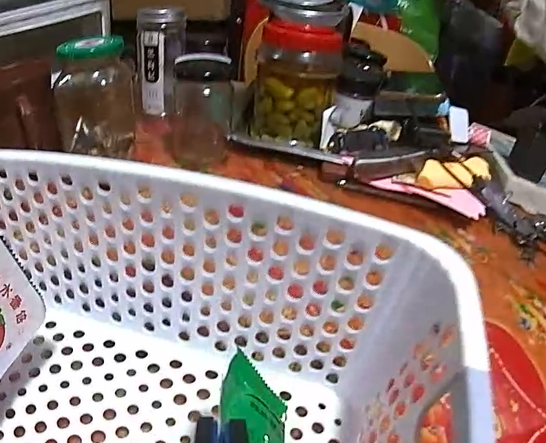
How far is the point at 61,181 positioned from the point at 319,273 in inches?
5.66

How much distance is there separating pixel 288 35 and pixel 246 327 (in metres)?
0.327

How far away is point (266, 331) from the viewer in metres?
0.233

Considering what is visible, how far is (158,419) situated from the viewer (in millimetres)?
208

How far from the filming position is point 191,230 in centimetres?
21.2

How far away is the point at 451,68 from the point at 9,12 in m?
0.902

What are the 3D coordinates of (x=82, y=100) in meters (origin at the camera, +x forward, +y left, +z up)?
(0.348, 0.166, 0.118)

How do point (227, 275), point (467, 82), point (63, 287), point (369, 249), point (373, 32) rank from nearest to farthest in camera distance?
point (369, 249) < point (227, 275) < point (63, 287) < point (373, 32) < point (467, 82)

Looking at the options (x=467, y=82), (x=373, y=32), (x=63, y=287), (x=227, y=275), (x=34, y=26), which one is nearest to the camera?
(x=227, y=275)

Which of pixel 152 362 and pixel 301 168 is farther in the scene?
pixel 301 168

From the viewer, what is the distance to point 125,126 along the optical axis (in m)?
0.388

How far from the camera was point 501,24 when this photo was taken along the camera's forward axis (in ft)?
2.758

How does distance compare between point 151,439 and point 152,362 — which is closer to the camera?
point 151,439

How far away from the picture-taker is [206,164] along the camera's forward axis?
451 mm

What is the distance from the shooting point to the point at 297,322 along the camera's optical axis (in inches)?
8.81

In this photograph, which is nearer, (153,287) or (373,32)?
(153,287)

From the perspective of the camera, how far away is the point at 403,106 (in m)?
0.474

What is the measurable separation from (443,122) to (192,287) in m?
0.411

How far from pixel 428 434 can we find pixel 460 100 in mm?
905

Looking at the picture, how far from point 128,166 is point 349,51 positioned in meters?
0.450

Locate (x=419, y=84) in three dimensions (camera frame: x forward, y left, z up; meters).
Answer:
(0.536, -0.201, 0.195)

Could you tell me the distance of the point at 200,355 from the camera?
9.76 inches

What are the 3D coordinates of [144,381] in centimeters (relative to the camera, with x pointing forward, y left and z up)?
(22.7, 7.5, -9.3)
